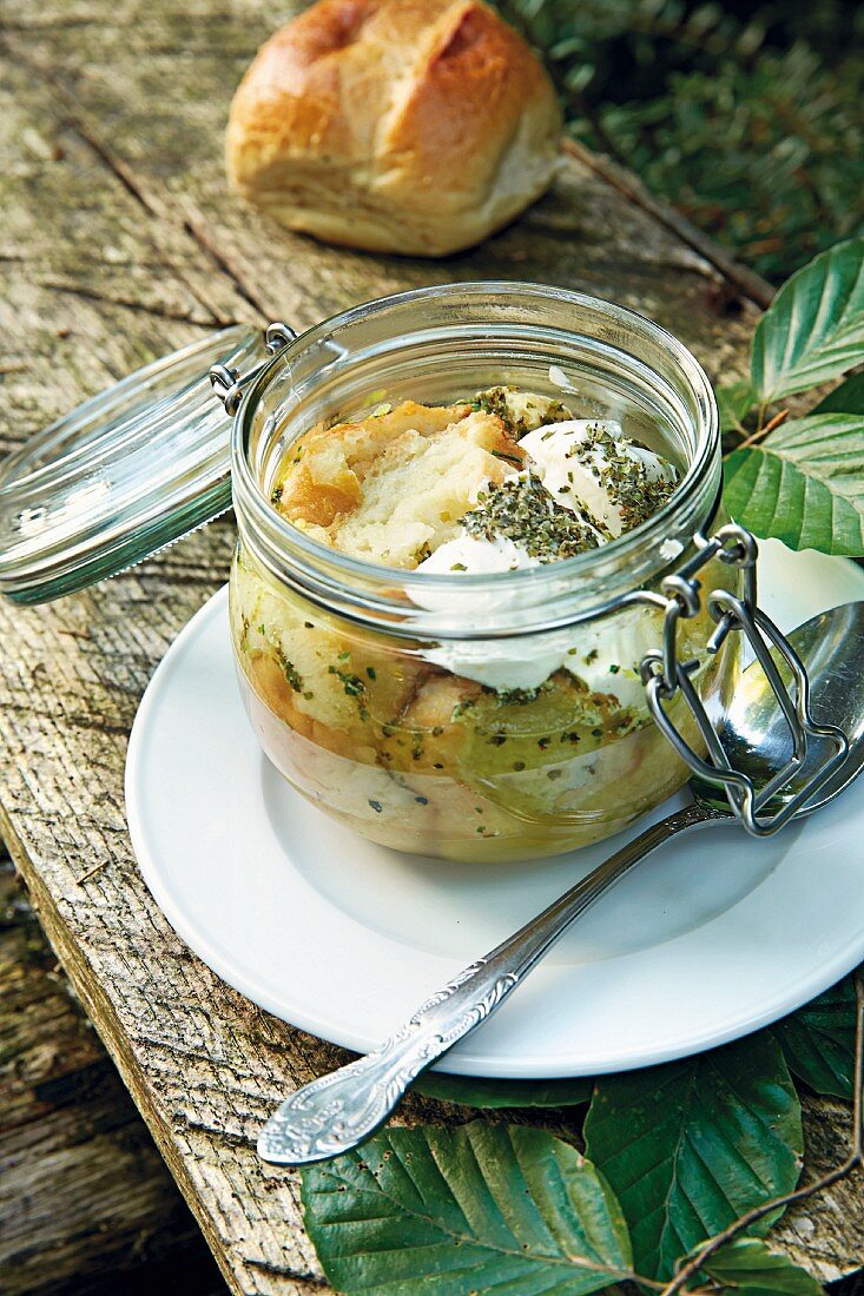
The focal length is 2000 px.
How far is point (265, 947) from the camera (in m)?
0.439
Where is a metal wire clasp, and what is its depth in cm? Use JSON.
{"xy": [760, 643], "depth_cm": 41.3}
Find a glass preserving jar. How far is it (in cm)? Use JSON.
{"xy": [475, 648], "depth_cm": 41.4}
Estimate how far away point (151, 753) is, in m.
0.488
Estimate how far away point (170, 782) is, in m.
0.480
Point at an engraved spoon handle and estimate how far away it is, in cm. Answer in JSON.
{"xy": [441, 1020], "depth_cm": 41.5}
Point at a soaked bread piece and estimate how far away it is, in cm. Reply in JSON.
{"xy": [396, 478], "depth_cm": 46.5}
